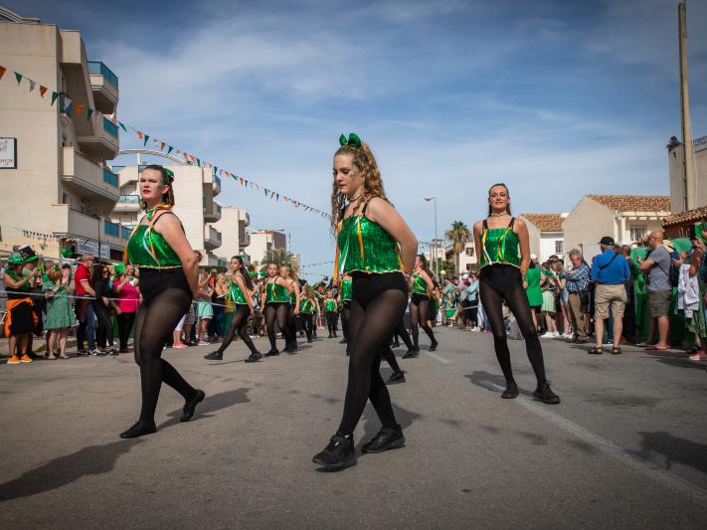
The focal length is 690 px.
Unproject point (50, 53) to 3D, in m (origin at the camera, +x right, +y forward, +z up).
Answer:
(-13.54, 30.59, 9.45)

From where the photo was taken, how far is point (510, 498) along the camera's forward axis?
134 inches

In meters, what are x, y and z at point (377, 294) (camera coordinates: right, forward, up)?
(0.15, 4.29, -0.19)

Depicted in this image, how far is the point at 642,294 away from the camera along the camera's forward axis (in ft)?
44.2

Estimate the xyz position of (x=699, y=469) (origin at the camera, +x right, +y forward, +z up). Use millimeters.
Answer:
(1941, 3857, -1149)

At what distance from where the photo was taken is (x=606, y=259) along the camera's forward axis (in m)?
11.6

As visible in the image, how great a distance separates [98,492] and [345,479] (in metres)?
1.34

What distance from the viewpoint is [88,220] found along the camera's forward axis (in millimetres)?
34046

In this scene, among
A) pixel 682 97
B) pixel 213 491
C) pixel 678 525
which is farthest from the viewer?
pixel 682 97

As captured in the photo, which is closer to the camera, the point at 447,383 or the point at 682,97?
the point at 447,383

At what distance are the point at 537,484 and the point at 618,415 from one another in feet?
7.52

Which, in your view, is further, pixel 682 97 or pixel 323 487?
pixel 682 97

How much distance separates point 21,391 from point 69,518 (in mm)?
5376

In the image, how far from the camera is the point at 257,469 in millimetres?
4092

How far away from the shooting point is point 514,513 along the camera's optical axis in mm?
3177

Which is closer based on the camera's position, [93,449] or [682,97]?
[93,449]

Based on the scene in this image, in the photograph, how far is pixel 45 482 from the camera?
3.89m

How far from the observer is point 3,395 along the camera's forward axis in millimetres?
7646

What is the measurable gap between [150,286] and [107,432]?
120 centimetres

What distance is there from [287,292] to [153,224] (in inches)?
299

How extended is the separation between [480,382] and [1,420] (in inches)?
194

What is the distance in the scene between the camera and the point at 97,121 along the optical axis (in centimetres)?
3598

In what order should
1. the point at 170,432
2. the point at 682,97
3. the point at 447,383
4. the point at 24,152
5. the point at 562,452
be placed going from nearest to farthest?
1. the point at 562,452
2. the point at 170,432
3. the point at 447,383
4. the point at 682,97
5. the point at 24,152
